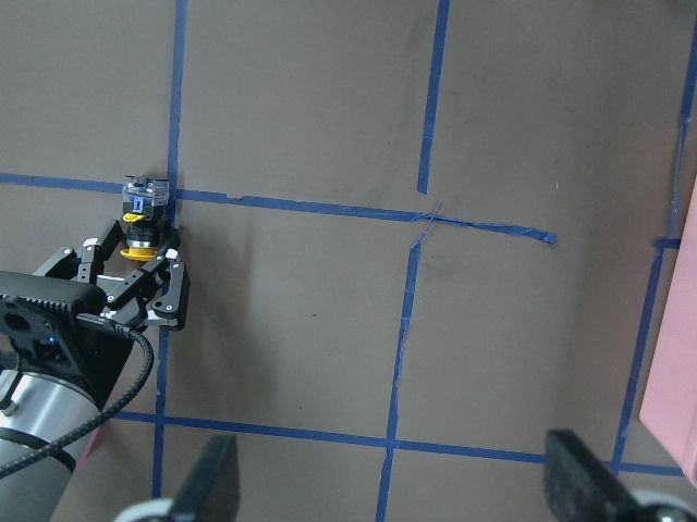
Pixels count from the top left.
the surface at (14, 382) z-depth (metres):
0.339
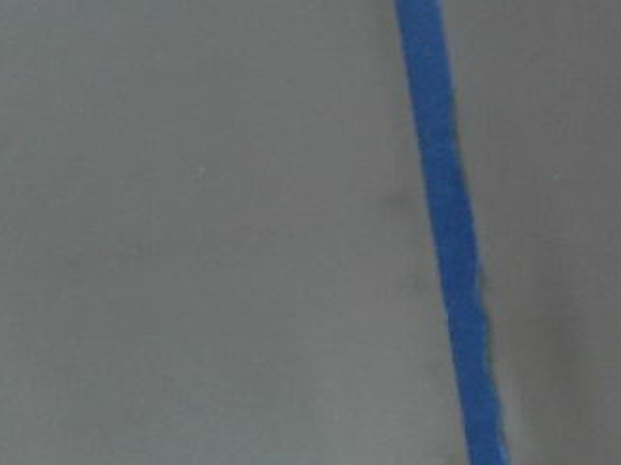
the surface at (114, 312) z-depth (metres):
0.221
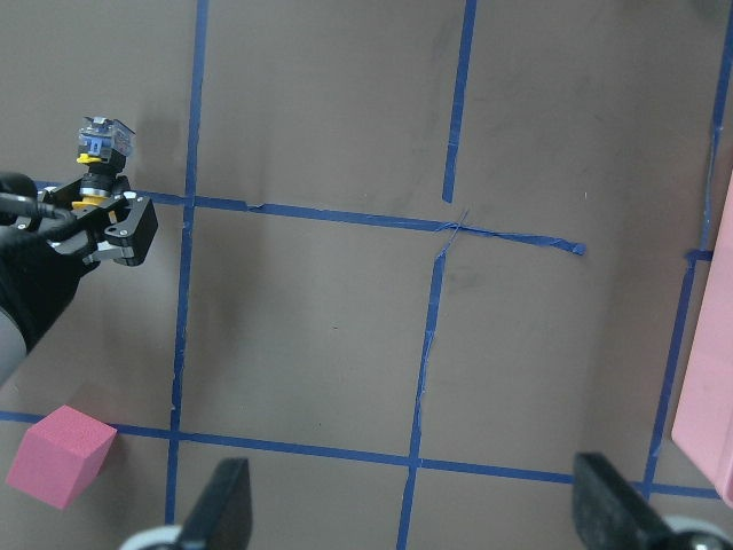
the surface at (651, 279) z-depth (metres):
0.503
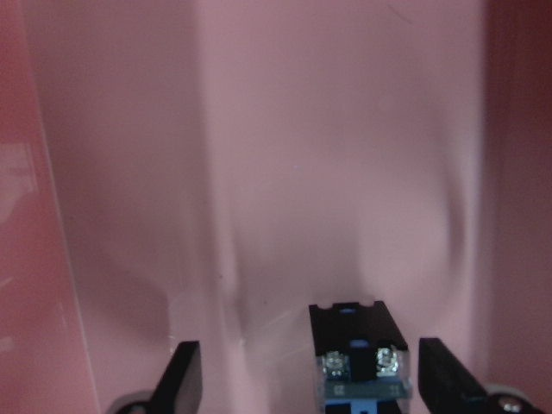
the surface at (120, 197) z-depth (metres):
0.149
